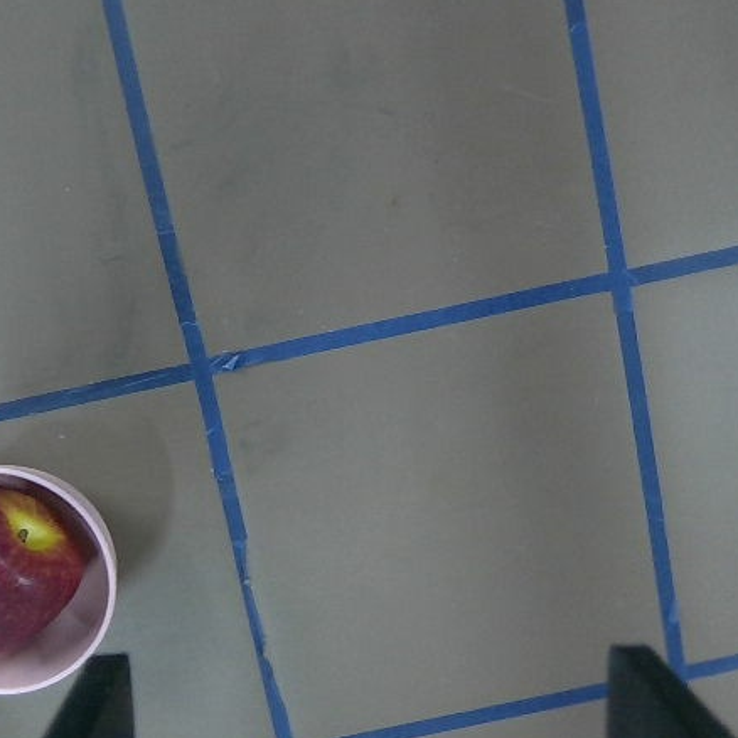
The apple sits 10.7 in from the gripper's fingertips.
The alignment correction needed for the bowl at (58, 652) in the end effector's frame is 5.7 in left and 4.2 in down.
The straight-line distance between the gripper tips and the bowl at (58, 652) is 11.7 in.
